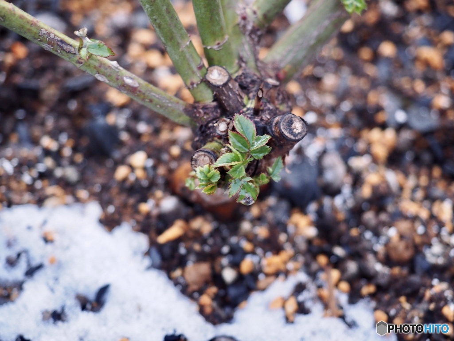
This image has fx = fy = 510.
Measured from the camera, the pebble near (333, 172) sits behind the small leaf cluster near (239, 164) by 8.3 cm.
Between the small stone near (173, 231) and the serrated leaf near (245, 128), the one more in the foreground is the serrated leaf.
Of the black rock near (299, 184) and the spot at (242, 153), the one farther from the camera is the black rock near (299, 184).
